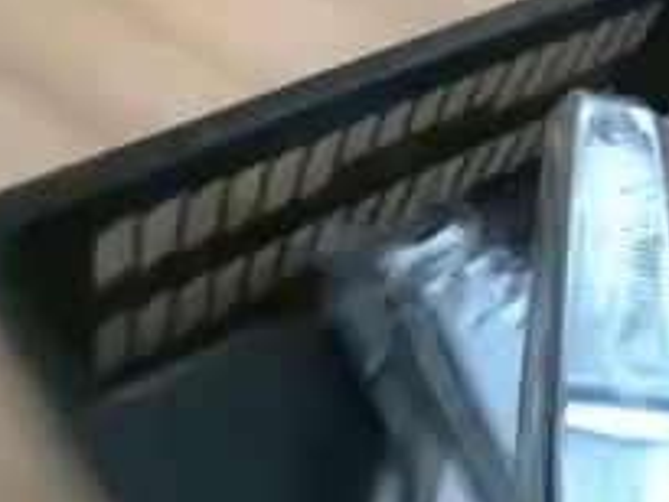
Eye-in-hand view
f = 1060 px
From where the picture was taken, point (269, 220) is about seventeen centimetres away.
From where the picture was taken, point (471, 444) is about seventeen centimetres away.
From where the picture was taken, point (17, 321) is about thirteen centimetres away.
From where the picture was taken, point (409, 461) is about seventeen centimetres away.
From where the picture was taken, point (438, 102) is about seventeen centimetres away.
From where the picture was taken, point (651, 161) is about thirteen centimetres away.
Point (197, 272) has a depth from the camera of seventeen centimetres.
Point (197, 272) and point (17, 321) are four centimetres apart.
